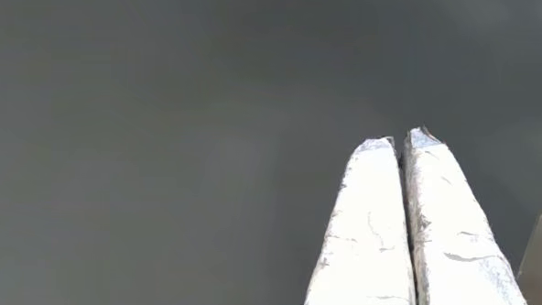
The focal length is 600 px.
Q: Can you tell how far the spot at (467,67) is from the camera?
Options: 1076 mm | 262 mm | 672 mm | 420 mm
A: 262 mm
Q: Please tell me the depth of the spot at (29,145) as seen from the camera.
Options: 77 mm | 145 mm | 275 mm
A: 275 mm
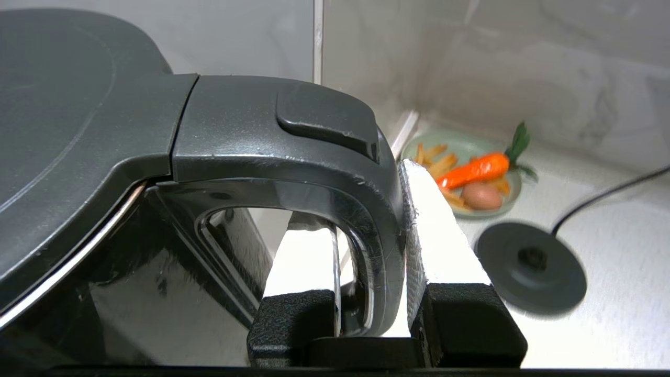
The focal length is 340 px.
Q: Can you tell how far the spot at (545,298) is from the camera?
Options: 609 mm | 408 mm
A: 408 mm
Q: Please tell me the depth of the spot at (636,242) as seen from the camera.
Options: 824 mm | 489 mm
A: 489 mm
